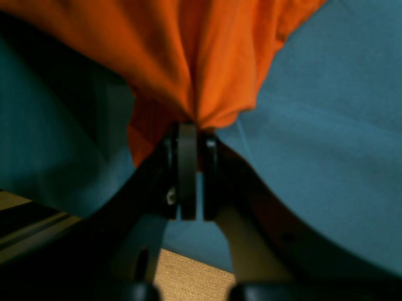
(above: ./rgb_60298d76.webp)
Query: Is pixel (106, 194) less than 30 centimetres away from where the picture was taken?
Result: yes
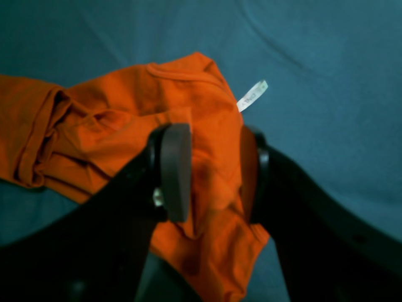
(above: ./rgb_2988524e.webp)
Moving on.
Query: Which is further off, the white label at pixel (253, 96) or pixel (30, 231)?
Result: pixel (30, 231)
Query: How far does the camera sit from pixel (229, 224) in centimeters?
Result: 17.4 centimetres
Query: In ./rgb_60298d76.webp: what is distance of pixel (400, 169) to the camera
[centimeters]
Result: 20.7 centimetres
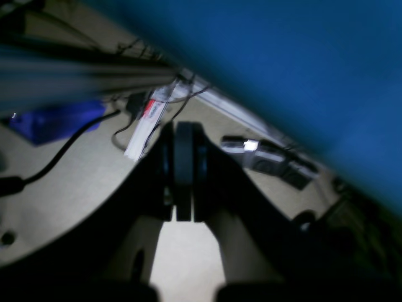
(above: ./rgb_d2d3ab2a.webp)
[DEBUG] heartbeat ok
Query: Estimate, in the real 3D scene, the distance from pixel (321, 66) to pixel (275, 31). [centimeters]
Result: 3.1 centimetres
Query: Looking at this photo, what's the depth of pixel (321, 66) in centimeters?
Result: 12.7 centimetres
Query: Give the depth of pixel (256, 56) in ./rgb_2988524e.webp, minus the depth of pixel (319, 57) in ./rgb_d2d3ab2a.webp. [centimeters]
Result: 8.2 centimetres
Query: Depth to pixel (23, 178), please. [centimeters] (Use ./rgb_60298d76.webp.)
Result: 20.9 centimetres
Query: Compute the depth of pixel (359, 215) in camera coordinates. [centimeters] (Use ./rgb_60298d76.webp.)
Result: 20.6 centimetres
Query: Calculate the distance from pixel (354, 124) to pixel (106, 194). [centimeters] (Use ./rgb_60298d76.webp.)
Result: 23.2 centimetres
